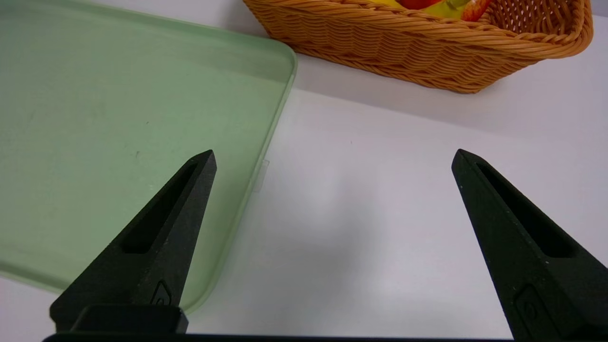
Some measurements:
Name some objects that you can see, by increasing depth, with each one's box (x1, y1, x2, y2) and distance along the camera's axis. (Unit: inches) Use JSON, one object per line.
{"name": "brown wicker basket", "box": [244, 0, 593, 93], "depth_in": 10.0}
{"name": "green tray", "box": [0, 0, 296, 311], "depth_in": 11.3}

